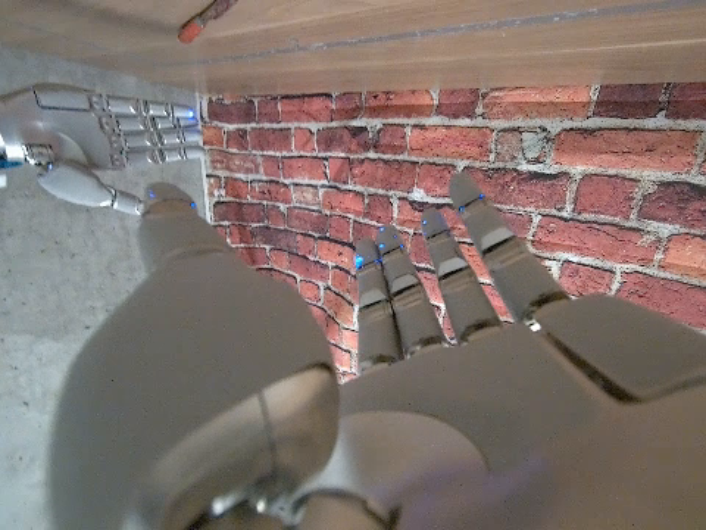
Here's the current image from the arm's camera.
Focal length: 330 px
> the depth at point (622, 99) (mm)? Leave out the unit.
480
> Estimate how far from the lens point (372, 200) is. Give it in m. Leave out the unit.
0.768
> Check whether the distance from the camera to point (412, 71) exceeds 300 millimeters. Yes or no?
Yes.
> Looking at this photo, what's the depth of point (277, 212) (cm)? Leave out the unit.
104.7
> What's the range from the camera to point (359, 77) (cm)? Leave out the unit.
62.9
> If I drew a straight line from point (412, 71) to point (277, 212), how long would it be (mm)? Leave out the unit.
616
